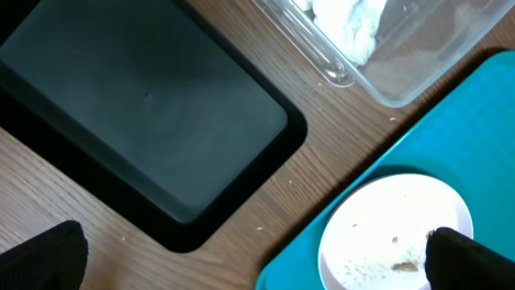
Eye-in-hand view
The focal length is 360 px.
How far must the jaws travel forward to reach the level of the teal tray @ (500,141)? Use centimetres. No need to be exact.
29
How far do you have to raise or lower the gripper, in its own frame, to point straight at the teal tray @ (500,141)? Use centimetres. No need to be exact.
down: 14
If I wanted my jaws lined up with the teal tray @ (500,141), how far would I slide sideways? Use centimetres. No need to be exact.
right: 28
